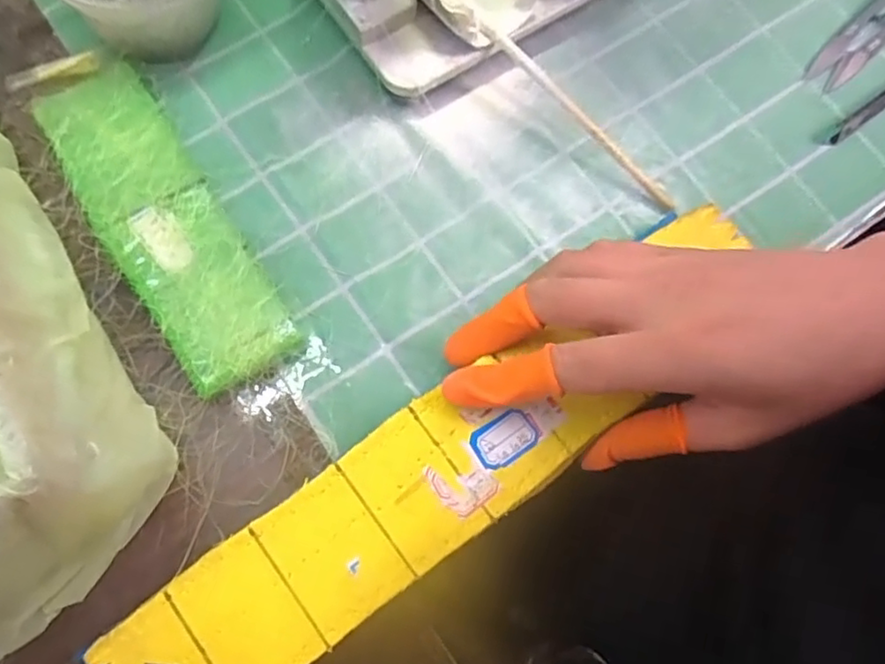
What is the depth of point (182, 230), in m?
0.312
